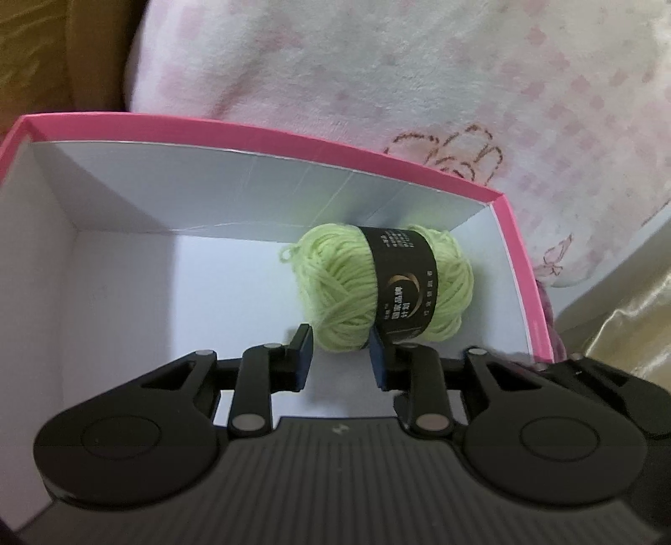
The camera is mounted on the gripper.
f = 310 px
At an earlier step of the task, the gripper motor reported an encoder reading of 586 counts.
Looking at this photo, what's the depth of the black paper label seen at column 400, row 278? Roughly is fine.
0.17 metres
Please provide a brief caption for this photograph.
Robotic gripper approaching a yarn ball
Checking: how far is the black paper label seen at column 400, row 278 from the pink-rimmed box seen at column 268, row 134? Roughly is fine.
0.10 metres
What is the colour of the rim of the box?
Pink
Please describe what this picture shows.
A black two-fingered gripper is positioned in front of a light green skein of yarn with a black label, which lies inside a white box with a pink rim.
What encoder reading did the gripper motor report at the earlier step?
The gripper motor reported an encoder reading of 586 counts.
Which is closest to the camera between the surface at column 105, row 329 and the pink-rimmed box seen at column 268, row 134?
The pink-rimmed box seen at column 268, row 134
